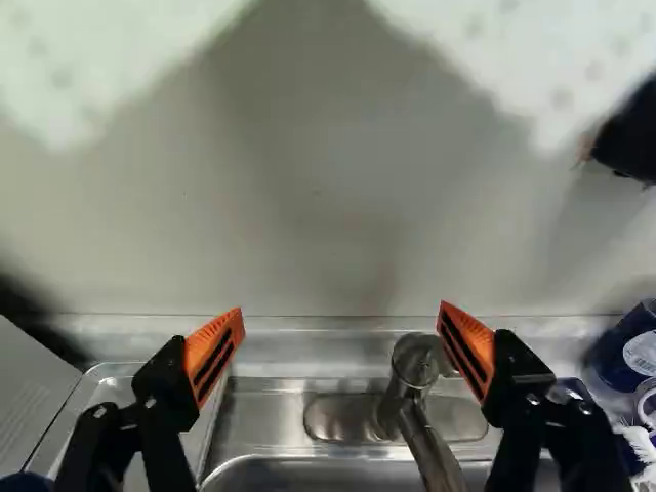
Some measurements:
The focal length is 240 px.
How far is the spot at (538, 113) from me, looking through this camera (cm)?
about 19.9 centimeters

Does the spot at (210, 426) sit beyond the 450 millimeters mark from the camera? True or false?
false

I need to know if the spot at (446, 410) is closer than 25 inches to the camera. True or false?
true

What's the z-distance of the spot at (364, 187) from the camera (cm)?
about 24.2 centimeters

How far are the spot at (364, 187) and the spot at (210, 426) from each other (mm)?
about 375 millimeters

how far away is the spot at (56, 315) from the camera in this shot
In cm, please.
about 38.0 centimeters

